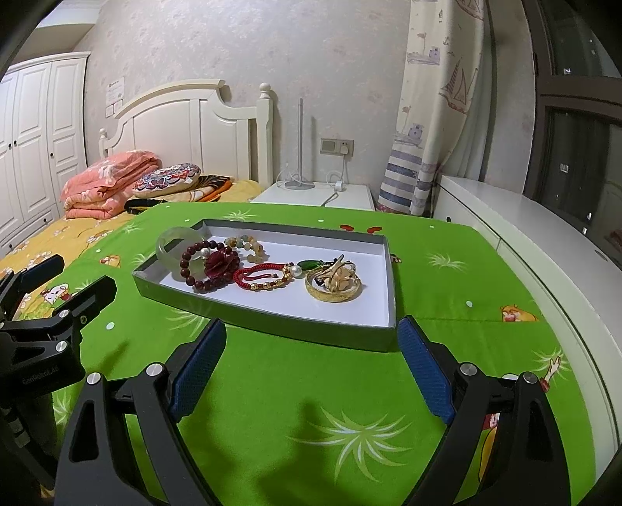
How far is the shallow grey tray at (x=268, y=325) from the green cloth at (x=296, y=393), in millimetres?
The actual distance between the shallow grey tray at (x=268, y=325) and the green cloth at (x=296, y=393) is close to 65 mm.
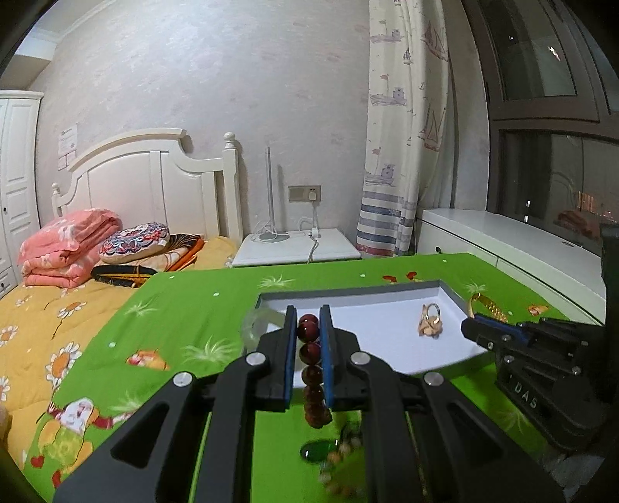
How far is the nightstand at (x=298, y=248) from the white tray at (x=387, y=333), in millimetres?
The actual distance between the nightstand at (x=298, y=248) and the white tray at (x=387, y=333) is close to 787 mm.
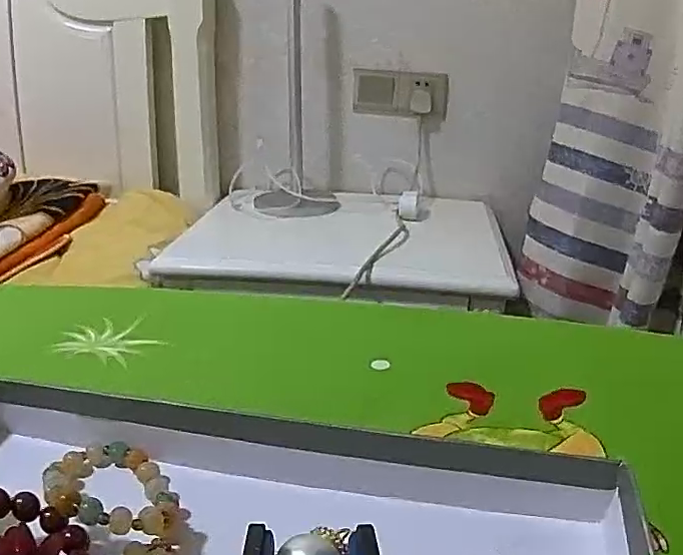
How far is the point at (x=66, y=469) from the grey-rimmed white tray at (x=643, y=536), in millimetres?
The actual distance between the point at (x=66, y=469) and the grey-rimmed white tray at (x=643, y=536) is close to 224 mm.
